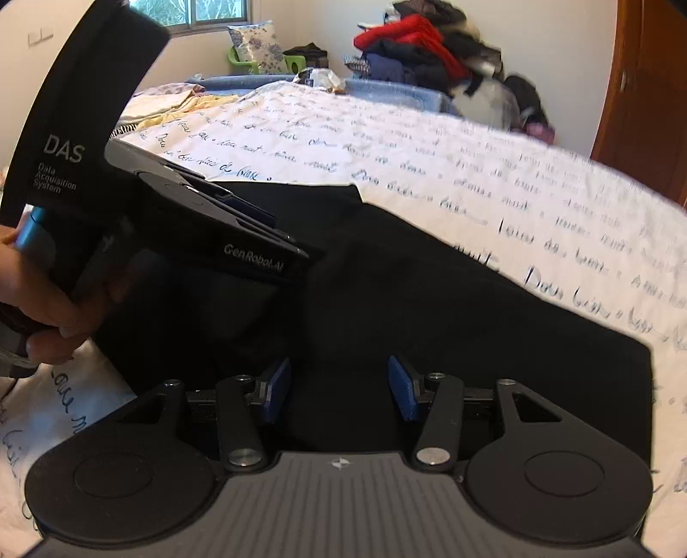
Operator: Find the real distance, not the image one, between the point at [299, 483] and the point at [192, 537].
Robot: 21 mm.
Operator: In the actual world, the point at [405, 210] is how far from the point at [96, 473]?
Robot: 304 mm.
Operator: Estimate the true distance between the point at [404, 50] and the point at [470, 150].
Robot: 1427 mm.
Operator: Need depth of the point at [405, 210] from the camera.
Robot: 302 mm.
